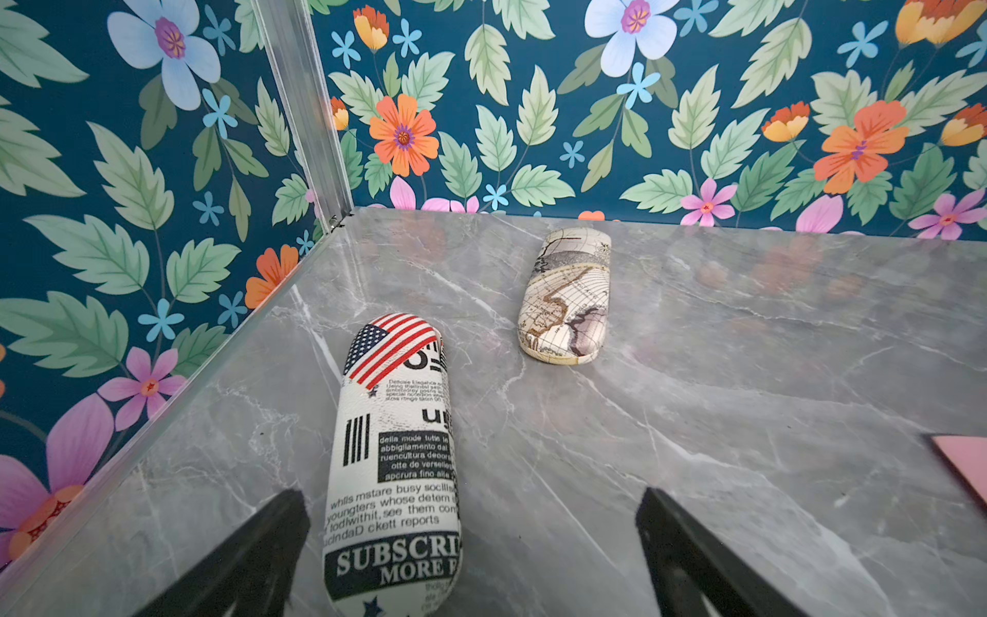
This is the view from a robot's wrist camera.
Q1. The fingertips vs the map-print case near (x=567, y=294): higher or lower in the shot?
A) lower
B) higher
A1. A)

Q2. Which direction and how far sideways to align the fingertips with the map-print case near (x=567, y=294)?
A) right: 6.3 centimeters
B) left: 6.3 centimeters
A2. A)

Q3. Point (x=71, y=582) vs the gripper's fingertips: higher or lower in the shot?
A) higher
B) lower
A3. B)

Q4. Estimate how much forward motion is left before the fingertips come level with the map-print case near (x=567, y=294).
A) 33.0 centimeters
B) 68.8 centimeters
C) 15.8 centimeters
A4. C)

